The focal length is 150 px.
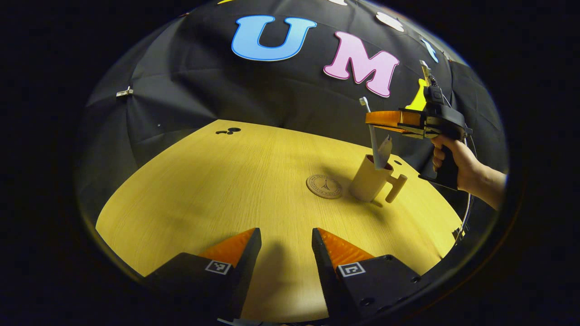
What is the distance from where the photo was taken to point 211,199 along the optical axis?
0.220 meters

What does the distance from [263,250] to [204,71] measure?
2.324 feet

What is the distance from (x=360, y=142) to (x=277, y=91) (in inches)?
20.08

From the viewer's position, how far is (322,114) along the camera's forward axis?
60.7 cm

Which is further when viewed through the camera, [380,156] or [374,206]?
[374,206]

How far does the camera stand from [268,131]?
0.605m

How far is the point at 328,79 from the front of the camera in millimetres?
480

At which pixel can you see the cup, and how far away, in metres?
[369, 179], 0.285 metres

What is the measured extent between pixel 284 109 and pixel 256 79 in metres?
0.198

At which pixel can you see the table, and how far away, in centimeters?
[203,189], 23.6 centimeters

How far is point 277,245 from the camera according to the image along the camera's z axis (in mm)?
175

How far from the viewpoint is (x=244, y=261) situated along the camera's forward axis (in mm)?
79

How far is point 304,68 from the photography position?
44.6 centimetres

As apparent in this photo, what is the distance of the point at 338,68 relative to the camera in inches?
17.22

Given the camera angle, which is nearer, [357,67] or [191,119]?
[357,67]

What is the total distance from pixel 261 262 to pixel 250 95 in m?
0.639

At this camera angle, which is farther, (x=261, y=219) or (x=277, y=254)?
(x=261, y=219)

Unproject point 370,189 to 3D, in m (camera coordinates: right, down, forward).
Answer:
(0.184, 0.056, 0.290)

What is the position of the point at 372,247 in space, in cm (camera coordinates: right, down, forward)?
(14.5, 15.7, 18.6)
